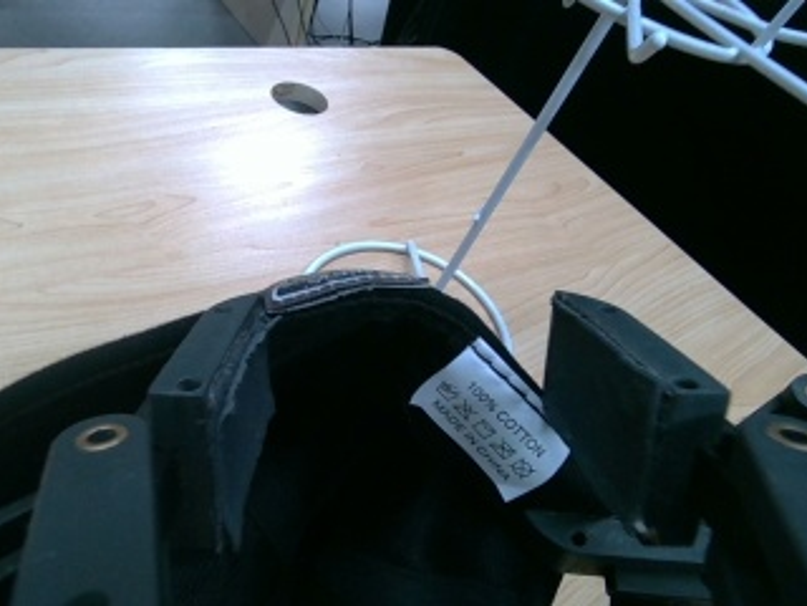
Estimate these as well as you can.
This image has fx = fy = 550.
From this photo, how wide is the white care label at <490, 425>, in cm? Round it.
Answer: 2
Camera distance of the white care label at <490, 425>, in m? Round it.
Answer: 0.12
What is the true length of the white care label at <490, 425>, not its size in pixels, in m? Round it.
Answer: 0.03
